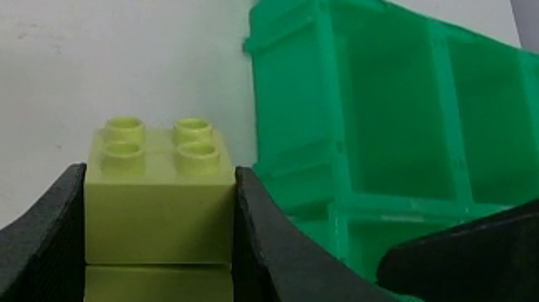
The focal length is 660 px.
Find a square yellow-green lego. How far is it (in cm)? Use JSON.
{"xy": [161, 187], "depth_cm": 13.1}
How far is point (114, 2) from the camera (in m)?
0.406
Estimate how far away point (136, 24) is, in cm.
41.2
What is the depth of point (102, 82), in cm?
38.9
